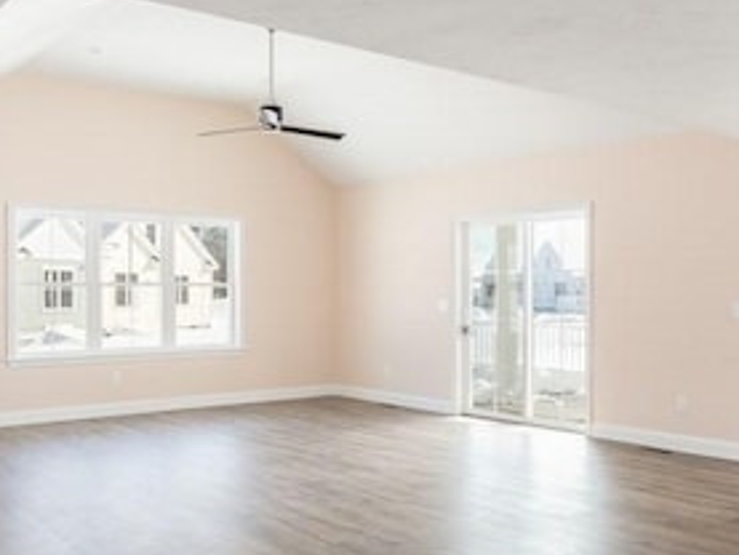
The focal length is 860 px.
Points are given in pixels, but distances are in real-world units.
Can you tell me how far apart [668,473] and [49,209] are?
6.34 metres

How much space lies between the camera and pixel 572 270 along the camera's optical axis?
795cm

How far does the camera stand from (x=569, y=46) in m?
3.95

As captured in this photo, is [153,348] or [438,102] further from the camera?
[153,348]

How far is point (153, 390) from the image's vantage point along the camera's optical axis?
9417 mm

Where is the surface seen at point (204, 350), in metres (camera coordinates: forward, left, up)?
(9.75, 1.79, -0.82)

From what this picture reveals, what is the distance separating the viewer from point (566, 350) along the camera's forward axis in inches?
317

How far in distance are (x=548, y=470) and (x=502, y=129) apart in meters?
3.31

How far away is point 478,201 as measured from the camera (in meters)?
8.73

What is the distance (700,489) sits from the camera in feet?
17.8

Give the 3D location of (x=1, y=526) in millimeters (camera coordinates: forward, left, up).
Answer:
(5077, 2050, -1413)

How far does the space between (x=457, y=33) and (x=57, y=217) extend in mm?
6279

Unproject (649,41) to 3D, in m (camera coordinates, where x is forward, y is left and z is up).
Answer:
(3.82, -1.29, 1.08)

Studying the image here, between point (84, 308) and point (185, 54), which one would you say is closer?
point (185, 54)

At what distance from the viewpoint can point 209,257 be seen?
9987 mm

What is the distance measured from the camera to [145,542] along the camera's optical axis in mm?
4652

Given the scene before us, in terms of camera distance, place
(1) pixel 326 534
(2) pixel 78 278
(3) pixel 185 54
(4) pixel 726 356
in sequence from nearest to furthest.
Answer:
(1) pixel 326 534 → (4) pixel 726 356 → (3) pixel 185 54 → (2) pixel 78 278

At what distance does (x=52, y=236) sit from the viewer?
9014 mm

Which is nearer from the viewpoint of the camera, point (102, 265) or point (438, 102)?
point (438, 102)

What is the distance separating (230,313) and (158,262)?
3.31ft

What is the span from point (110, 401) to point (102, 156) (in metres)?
2.51

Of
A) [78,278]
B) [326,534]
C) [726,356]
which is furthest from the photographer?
[78,278]

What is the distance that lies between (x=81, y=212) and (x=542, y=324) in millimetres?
4766
